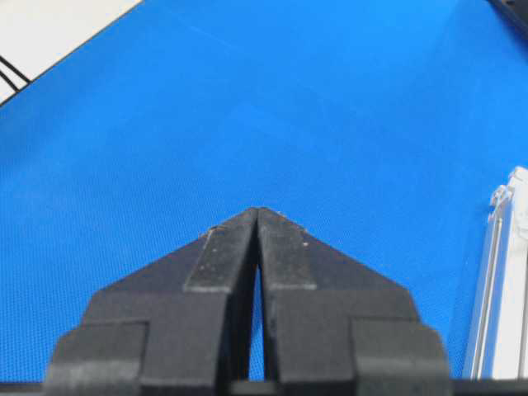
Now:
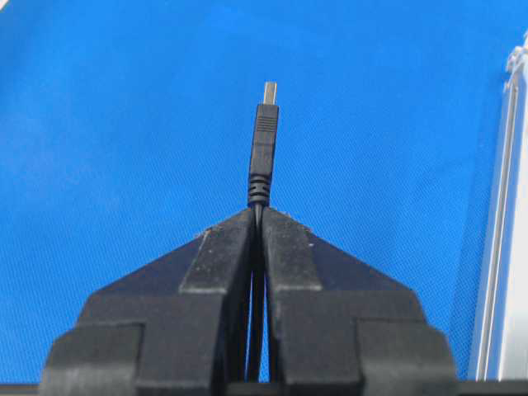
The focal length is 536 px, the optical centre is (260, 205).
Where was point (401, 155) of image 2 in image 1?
[394, 259]
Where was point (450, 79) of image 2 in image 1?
[441, 203]
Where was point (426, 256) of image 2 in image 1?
hidden
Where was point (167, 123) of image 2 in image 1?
[185, 194]
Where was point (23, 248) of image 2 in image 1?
[28, 280]
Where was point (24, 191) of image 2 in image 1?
[40, 229]
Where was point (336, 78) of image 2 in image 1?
[341, 185]
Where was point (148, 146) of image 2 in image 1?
[164, 210]
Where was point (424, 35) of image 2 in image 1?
[421, 164]
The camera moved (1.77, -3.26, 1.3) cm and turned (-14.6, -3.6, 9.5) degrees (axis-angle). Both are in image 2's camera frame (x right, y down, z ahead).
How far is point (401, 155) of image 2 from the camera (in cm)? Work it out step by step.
In image 1: (394, 259)
Lens distortion: small
Without the rotation = (394, 259) rotated by (14.6, 3.6, -9.5) degrees = (428, 95)
Disparity in y = 95 - 155 = -60 px
Pixels from centre = 95 - 205 = -110 px
Depth = (focal length × move down - pixels from centre × move ahead) / disparity = (536 × (-3.26) - (-110) × 1.3) / (-60) = (-1747.36 - (-143)) / (-60) = -1604.36 / (-60) = 26.7 cm
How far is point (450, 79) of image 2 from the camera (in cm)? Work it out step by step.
In image 1: (441, 203)
Lens distortion: small
Without the rotation = (441, 203) rotated by (14.6, 3.6, -9.5) degrees = (473, 27)
Disparity in y = 27 - 79 = -52 px
Pixels from centre = 27 - 205 = -178 px
Depth = (focal length × move down - pixels from centre × move ahead) / disparity = (536 × (-3.26) - (-178) × 1.3) / (-52) = (-1747.36 - (-231.4)) / (-52) = -1515.96 / (-52) = 29.2 cm
